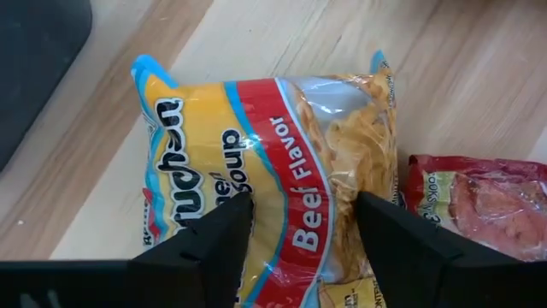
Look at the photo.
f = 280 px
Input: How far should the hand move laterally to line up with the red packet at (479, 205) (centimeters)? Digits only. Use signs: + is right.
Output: 7.4
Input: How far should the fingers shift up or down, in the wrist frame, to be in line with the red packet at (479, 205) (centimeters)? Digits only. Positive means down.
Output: 0.2
